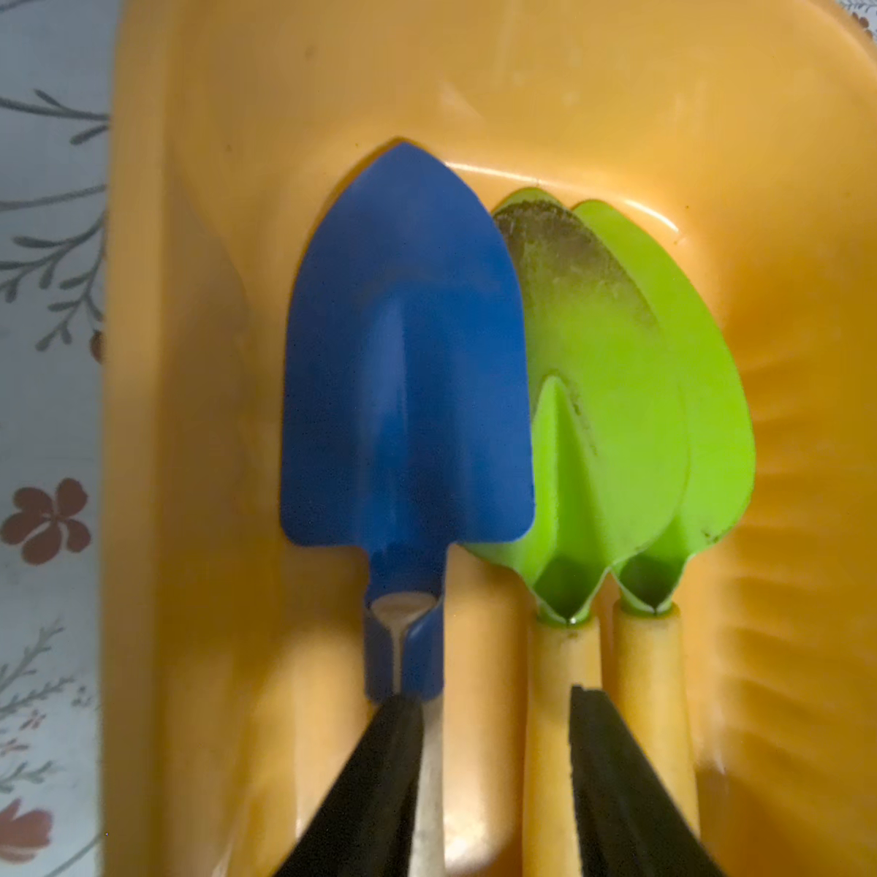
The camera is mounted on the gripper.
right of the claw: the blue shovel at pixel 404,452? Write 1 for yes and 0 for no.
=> 0
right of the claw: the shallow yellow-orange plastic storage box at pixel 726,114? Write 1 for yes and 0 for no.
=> 1
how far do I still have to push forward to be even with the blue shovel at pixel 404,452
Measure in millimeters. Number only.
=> 39
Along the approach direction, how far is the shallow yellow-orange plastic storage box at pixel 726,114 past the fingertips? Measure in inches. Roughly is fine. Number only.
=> 3
